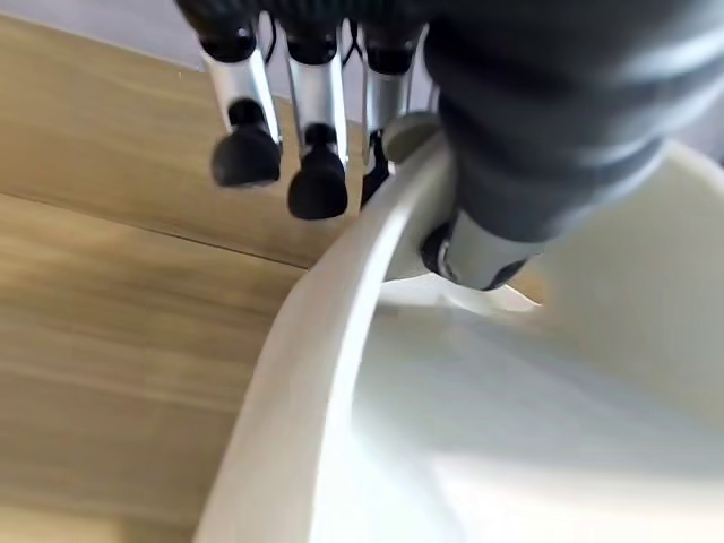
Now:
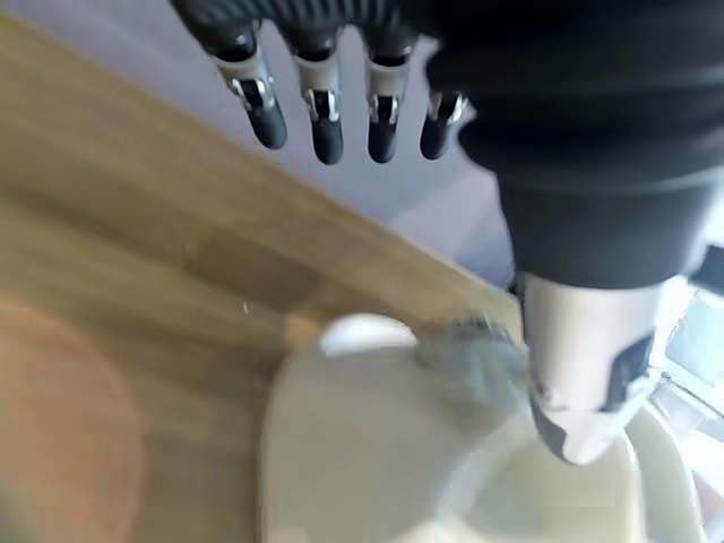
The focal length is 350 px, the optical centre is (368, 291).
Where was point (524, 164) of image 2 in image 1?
on the gripper
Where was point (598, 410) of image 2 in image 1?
on the gripper
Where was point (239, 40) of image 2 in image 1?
on the gripper
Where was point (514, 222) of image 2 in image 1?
on the gripper
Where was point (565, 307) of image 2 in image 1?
on the gripper
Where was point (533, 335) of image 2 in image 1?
on the gripper
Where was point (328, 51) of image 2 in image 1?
on the gripper
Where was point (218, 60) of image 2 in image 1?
on the gripper
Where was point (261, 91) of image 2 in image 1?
on the gripper
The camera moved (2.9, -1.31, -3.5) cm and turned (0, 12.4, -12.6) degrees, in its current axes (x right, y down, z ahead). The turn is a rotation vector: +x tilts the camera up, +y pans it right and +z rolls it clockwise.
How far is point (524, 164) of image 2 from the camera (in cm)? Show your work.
Same point in image 1: it moves with the camera, so can't triangulate
Depth ≈ 6.0 cm
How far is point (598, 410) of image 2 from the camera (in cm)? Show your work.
Same point in image 1: it moves with the camera, so can't triangulate
Depth ≈ 9.1 cm
